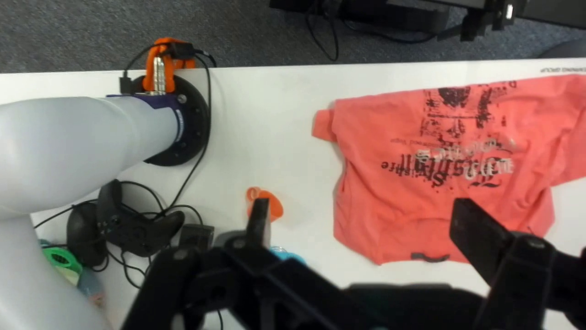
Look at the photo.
Compared with the black game controller near (132, 224), is the spot at pixel (378, 13) closer to the camera?
Nope.
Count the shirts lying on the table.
There is one shirt on the table.
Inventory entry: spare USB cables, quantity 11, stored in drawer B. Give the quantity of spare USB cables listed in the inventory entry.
11 cables
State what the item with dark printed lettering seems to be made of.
It seems to be made of soft fabric.
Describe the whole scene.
A white tabletop seen from above holds a reddish shirt with dark printing, a small orange object, and a black game controller among some cables. A white robot arm mounted on a dark round base stands on the left, and black gripper parts show along the bottom. Dark gray carpet is visible beyond the table's edge.
